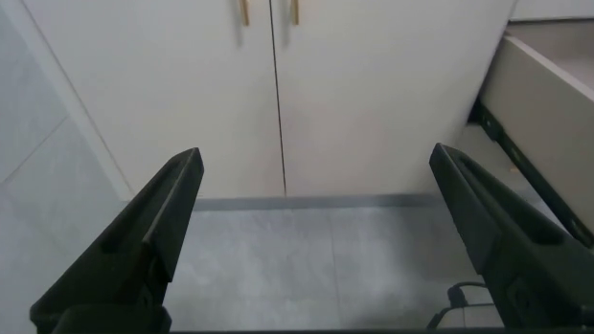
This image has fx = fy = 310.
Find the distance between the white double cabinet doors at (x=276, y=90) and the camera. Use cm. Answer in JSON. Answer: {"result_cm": 60}
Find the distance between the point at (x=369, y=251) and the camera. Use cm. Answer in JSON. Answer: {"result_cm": 82}
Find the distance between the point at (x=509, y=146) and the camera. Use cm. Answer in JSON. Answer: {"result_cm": 56}
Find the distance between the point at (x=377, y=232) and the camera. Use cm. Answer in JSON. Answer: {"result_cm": 87}
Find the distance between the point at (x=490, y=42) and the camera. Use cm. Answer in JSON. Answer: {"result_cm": 54}
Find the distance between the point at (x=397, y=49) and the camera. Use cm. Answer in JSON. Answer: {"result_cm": 55}
